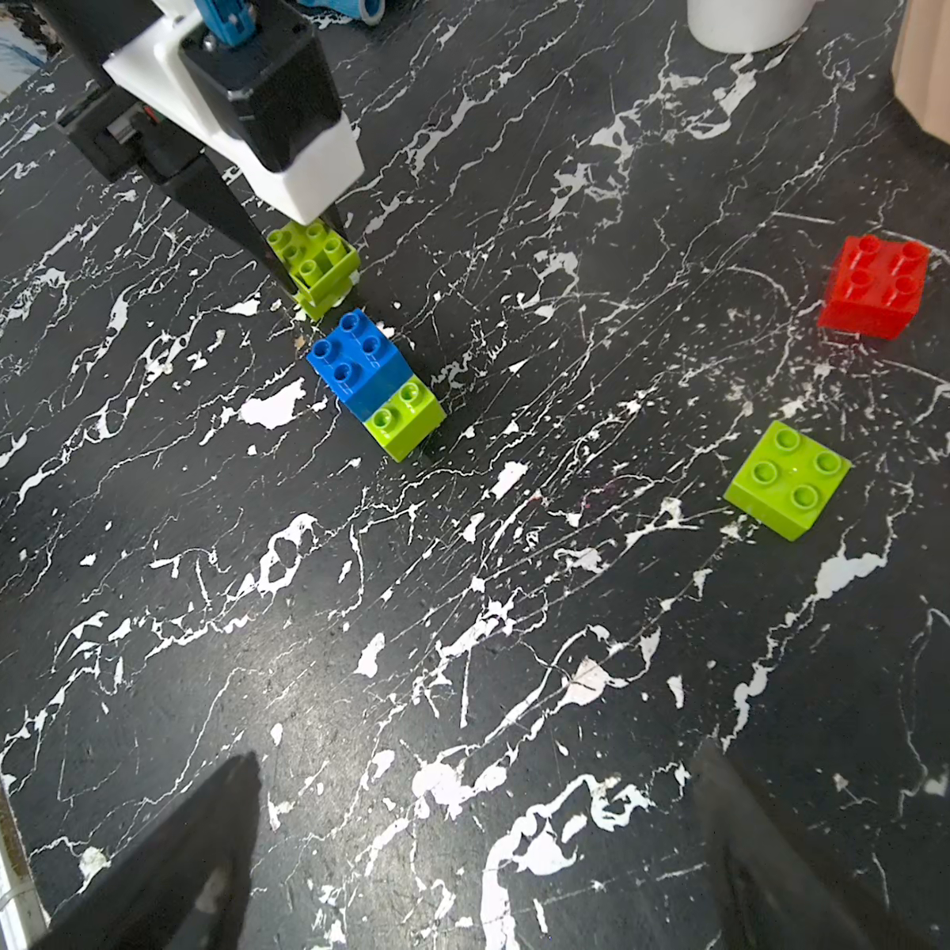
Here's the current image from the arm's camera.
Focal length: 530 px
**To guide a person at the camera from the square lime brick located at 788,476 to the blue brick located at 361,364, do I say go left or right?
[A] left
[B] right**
A

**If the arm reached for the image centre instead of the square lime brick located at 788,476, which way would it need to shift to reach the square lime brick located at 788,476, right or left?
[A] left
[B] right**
B

